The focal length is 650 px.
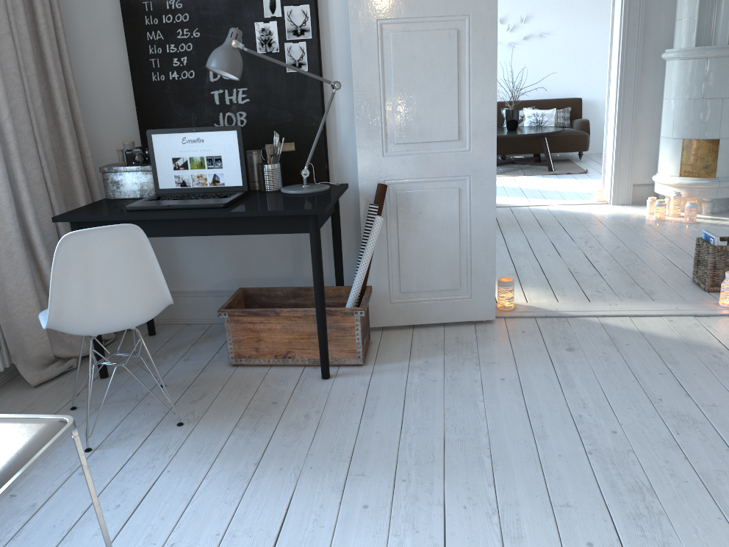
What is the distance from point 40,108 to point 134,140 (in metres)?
0.51

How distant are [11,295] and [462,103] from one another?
2.18 m

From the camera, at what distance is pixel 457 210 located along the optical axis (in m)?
3.19

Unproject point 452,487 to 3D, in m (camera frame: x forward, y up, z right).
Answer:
(2.03, -0.67, 0.28)

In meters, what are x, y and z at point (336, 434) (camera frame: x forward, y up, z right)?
(2.38, -0.59, -0.10)

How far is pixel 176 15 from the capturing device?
10.2 ft

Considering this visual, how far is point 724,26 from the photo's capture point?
5.18m

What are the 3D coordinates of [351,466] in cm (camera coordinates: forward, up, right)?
(218, -65, -4)

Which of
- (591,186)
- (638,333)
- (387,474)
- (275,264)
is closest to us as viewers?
(387,474)

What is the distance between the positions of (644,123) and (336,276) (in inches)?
158

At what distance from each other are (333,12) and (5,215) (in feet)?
5.62

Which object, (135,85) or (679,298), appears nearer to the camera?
(135,85)

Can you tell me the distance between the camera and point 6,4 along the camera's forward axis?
2.77 meters

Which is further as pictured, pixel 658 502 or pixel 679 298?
pixel 679 298

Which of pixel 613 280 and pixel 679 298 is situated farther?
pixel 613 280

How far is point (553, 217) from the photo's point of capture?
571 cm

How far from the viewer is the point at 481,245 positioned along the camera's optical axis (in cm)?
324

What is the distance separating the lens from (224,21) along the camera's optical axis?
10.2 feet

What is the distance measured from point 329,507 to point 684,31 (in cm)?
506

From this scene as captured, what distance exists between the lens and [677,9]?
17.7ft

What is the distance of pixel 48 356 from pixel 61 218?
0.70m

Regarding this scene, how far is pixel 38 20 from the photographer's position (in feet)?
9.66

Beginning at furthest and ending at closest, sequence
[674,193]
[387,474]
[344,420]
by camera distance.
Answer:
1. [674,193]
2. [344,420]
3. [387,474]
